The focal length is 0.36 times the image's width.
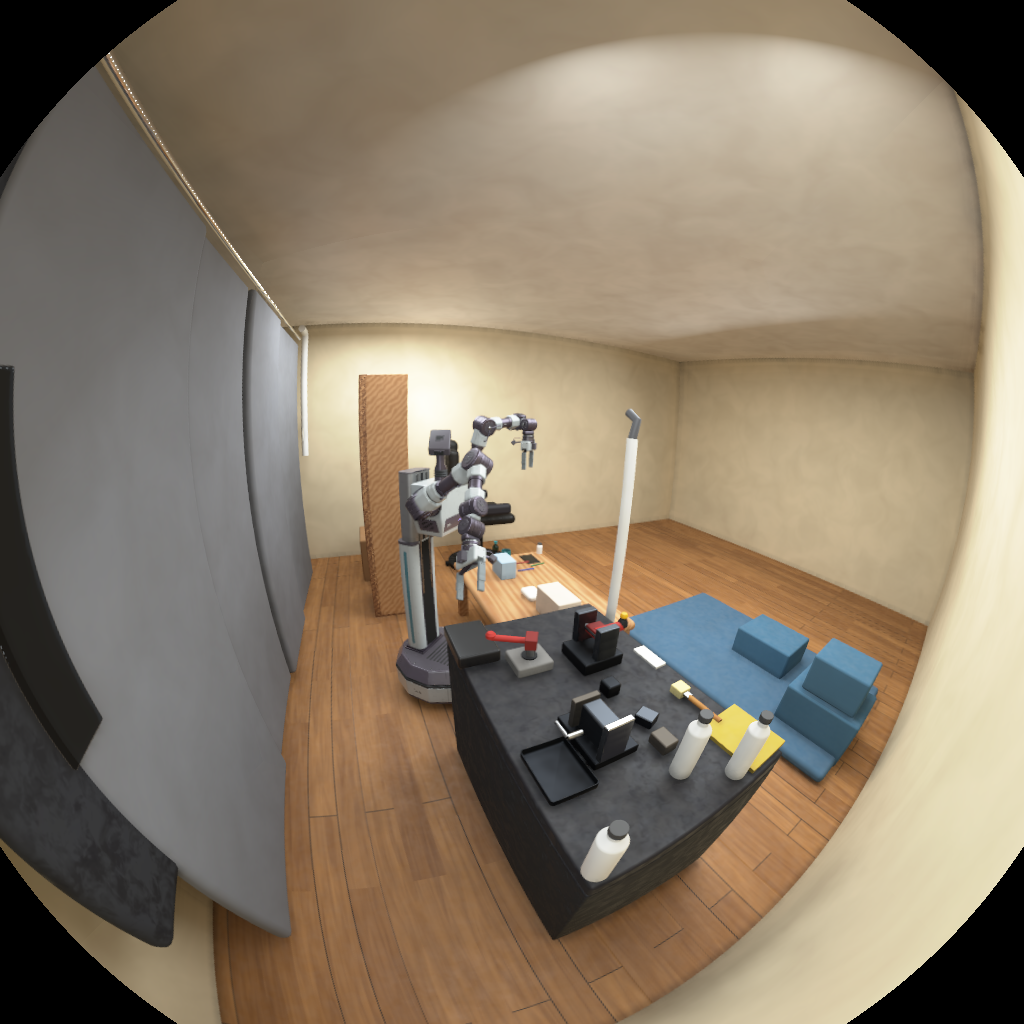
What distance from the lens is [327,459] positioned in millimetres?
3612

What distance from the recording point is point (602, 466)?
500.9 centimetres

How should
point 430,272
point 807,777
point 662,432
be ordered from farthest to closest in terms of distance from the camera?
point 662,432, point 430,272, point 807,777

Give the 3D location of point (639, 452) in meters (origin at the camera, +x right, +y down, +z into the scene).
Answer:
(1.897, -0.885, 5.217)

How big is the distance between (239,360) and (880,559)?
219.85 inches

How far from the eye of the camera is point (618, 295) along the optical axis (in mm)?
2543

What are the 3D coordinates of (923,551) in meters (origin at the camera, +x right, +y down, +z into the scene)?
(4.211, 0.404, 2.040)

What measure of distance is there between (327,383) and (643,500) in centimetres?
465.1

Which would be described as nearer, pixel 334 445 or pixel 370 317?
pixel 370 317

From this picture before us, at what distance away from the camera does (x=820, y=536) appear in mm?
3311

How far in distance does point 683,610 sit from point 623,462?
283.1 cm

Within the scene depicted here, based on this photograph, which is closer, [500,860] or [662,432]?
[500,860]

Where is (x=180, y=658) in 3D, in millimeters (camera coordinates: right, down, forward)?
(-891, 394, 649)

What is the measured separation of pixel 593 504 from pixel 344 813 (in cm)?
464.4

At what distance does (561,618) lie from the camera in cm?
148.0

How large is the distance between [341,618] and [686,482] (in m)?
5.118

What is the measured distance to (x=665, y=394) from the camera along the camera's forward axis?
516.7cm

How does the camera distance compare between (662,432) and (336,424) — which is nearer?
(336,424)

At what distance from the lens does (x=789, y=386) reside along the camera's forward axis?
3.486m

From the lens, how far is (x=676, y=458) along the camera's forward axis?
5.528 meters

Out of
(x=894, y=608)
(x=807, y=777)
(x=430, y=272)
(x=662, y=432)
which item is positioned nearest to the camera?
(x=807, y=777)

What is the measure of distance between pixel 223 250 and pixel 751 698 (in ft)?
13.126

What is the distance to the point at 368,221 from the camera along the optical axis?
1.360 metres
